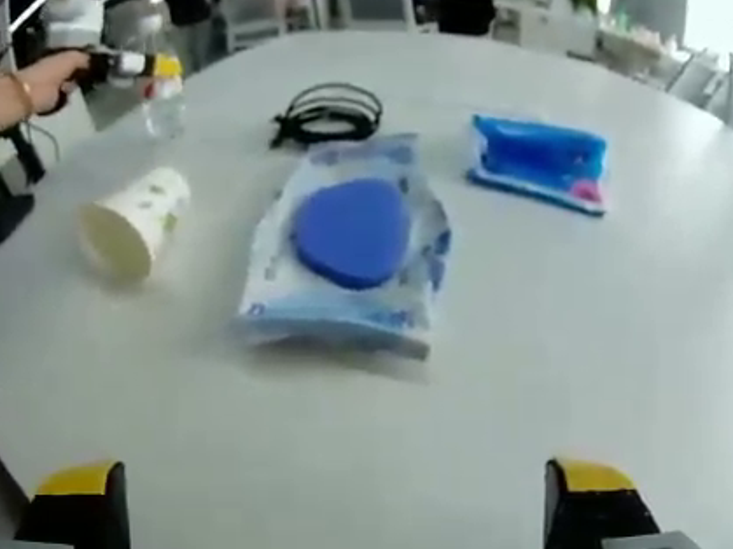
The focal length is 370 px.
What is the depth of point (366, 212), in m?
0.253
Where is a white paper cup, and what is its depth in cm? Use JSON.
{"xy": [125, 226], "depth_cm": 21.5}
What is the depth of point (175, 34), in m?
2.624
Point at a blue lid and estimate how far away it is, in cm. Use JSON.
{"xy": [350, 235], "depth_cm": 23.9}
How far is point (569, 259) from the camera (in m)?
0.221
